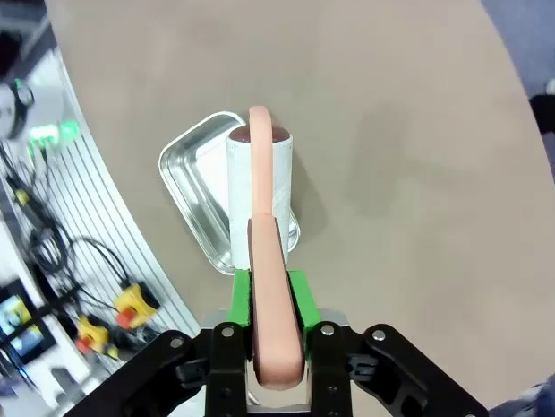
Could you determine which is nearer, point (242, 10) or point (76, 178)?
point (242, 10)

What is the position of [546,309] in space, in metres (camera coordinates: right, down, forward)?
(0.450, 0.167, 0.389)

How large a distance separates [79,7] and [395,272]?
0.68m

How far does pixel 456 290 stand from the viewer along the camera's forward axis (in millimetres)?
415

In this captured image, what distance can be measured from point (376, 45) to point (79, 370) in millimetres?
1141

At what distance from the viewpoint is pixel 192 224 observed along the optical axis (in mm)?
401

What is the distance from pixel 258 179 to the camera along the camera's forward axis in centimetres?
18.3

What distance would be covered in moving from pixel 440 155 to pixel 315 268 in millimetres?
229

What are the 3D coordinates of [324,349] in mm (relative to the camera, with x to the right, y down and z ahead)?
(16, 46, 100)

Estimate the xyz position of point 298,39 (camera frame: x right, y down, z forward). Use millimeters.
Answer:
(27, -216, 376)

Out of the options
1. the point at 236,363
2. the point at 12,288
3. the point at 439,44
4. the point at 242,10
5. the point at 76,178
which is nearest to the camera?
the point at 236,363

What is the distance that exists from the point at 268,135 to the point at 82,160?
65.3 centimetres

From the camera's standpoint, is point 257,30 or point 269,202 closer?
point 269,202

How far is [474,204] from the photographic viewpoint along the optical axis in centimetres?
38.3

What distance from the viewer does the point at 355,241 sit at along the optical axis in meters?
0.43

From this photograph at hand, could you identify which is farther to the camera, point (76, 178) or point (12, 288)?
point (12, 288)

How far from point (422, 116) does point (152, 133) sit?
374 millimetres

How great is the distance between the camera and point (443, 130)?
370 millimetres

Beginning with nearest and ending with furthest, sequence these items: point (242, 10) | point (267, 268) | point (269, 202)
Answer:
point (267, 268) → point (269, 202) → point (242, 10)

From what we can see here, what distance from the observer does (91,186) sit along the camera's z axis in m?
0.66

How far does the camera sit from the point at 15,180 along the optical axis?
0.70 metres

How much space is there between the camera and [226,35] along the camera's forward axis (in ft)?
1.28

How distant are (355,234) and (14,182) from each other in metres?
0.89
